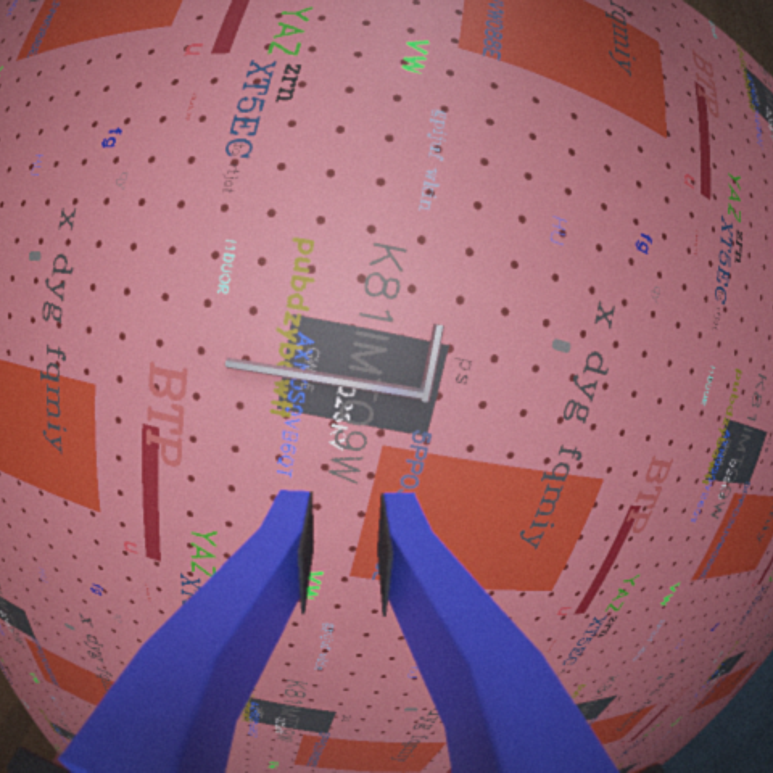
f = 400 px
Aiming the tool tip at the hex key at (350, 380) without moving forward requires 0 centimeters right and 4 centimeters up.
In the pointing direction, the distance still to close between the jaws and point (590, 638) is 5 centimeters.
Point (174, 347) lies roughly 10 centimeters from the fingertips.
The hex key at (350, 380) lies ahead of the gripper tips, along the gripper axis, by 5 centimeters.
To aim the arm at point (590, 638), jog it 17 centimeters right and 15 centimeters down.
